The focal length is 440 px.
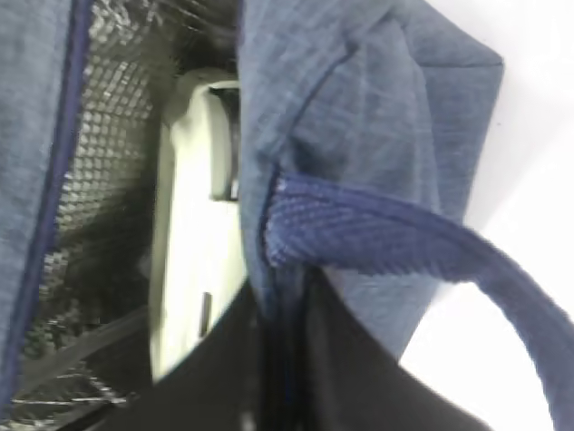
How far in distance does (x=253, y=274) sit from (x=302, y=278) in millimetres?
12

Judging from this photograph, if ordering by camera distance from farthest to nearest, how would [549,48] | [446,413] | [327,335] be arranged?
[549,48]
[327,335]
[446,413]

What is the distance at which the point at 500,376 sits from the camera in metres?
0.229

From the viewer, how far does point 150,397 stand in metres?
0.066

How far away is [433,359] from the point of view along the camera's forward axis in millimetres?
246

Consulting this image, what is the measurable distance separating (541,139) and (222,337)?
19.6 centimetres

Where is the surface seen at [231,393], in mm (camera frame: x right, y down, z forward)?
(-8, 26, 67)

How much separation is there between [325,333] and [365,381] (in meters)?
0.016

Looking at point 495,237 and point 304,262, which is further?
point 495,237

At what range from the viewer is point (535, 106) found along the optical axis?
215 millimetres

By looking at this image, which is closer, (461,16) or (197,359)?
(197,359)

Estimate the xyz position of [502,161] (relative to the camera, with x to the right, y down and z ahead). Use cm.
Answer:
(10.8, -2.7, 22.3)

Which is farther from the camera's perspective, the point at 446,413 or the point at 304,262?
the point at 304,262

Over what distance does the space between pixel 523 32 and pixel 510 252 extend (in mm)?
108

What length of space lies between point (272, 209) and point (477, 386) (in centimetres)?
18.8

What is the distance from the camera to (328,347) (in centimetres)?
8.0

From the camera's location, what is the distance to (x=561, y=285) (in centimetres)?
21.3

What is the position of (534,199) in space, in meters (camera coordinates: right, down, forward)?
(0.120, -0.008, 0.217)

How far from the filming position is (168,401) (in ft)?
0.211

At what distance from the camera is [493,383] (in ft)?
0.757

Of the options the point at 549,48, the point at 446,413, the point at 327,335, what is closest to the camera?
the point at 446,413

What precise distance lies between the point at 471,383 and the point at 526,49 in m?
0.171

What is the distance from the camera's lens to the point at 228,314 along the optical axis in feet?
0.300
